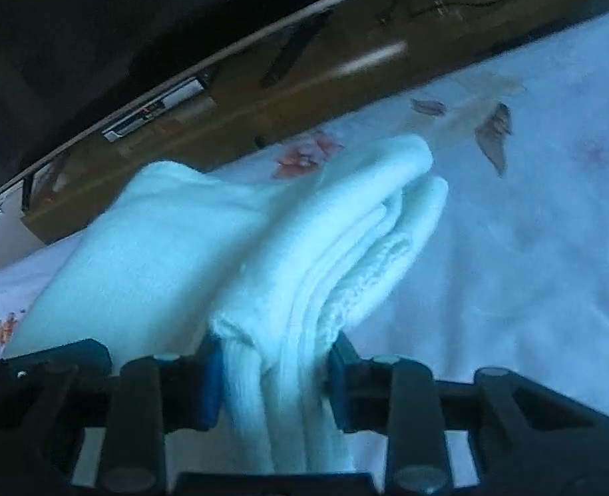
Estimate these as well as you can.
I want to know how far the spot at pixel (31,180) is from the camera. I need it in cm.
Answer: about 123.4 cm
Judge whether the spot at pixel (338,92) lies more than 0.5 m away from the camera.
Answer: yep
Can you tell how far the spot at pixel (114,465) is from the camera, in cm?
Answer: about 6.0 cm
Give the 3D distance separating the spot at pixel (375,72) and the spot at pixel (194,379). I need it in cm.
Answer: about 64.0 cm
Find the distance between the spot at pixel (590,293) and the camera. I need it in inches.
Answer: about 7.6 in
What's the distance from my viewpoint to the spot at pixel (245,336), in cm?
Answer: about 12.6 cm
